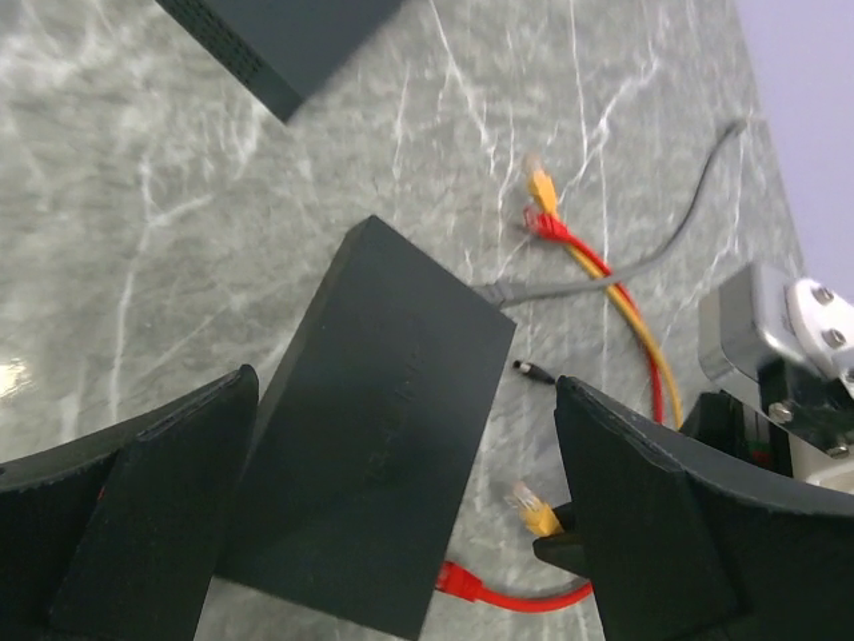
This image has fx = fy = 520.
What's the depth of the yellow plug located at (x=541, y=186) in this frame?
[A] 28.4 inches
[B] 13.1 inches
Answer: B
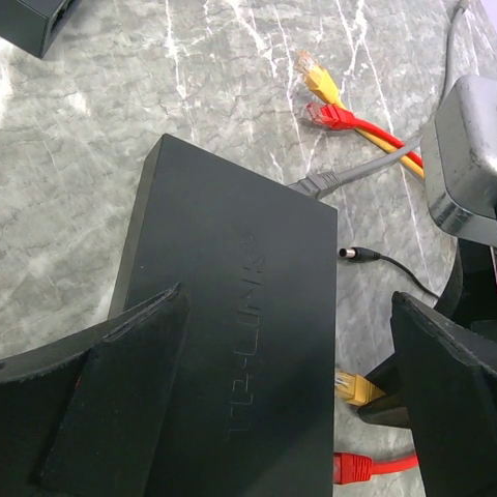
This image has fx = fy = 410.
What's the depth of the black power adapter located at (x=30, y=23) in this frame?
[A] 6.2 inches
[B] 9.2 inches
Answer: A
